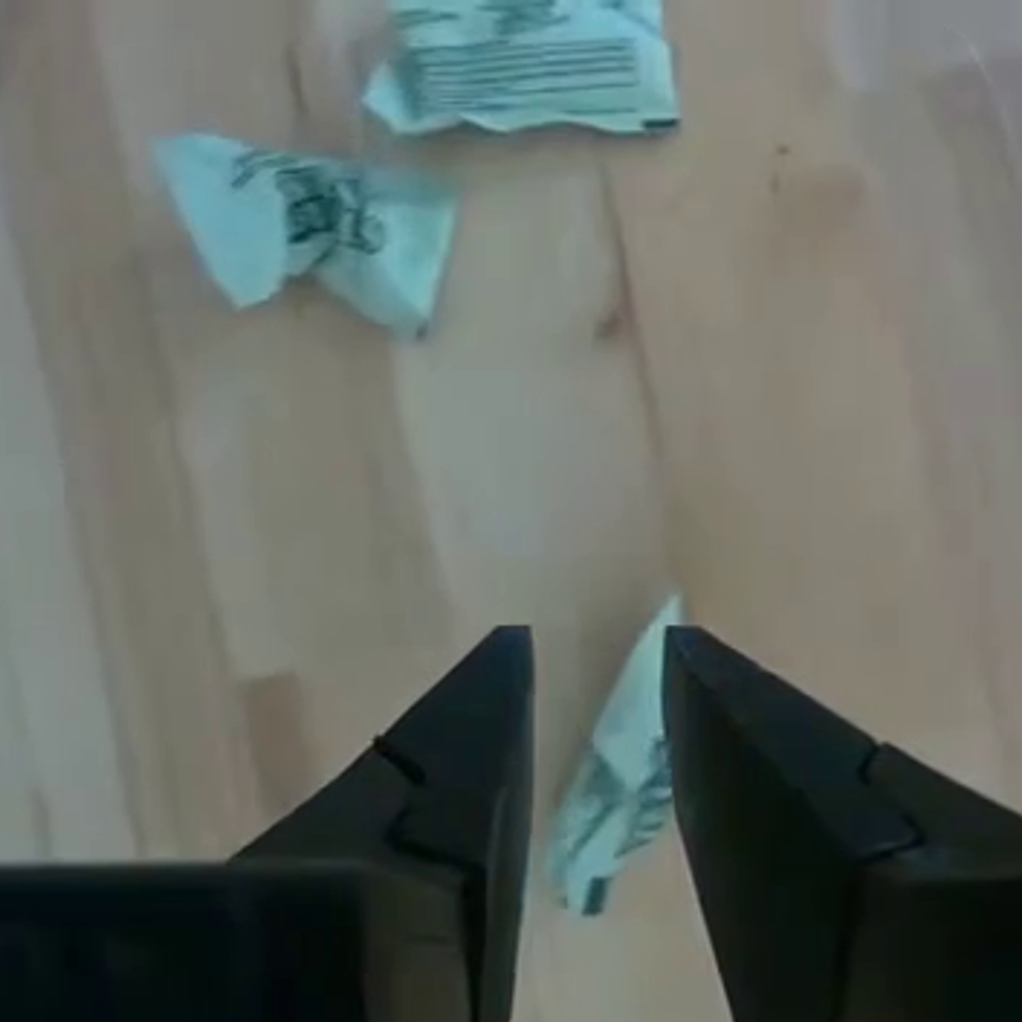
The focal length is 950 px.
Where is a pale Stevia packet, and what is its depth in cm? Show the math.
Pixel: (505, 68)
Opposite edges: (380, 68), (670, 68)
Apparent span = 670 - 380 = 290 px
Real span ≈ 5.1 cm
Distance = focal length × real span / apparent span = 950 × 5.1 / 290 = 16.7 cm
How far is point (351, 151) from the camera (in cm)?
17.8
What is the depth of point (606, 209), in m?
0.172
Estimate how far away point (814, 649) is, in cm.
16.7
